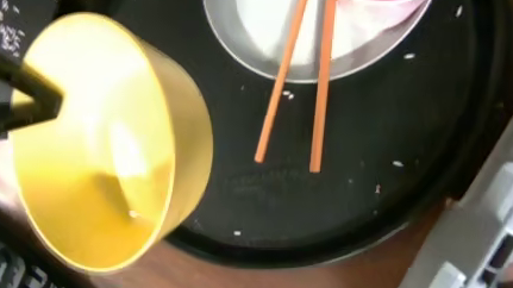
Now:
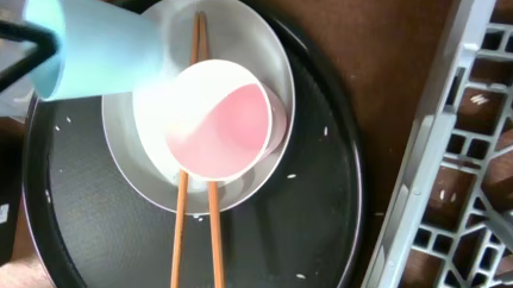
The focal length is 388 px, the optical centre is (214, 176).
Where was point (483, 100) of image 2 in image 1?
out of view
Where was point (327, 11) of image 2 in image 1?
out of view
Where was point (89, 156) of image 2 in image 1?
[166, 19]
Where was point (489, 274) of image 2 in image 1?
out of view
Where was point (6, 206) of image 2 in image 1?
hidden
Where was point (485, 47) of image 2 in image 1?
out of view
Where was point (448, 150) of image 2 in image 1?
out of view
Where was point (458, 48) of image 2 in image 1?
out of view
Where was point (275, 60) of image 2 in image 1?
out of view
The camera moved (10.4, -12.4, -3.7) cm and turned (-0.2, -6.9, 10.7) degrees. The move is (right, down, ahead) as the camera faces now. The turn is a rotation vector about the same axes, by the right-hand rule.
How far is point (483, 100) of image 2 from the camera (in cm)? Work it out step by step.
In image 1: out of view, so can't triangulate
Depth by eye ≈ 25.2 cm
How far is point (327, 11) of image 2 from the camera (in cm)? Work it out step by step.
In image 1: out of view, so can't triangulate
Depth by eye ≈ 29.8 cm
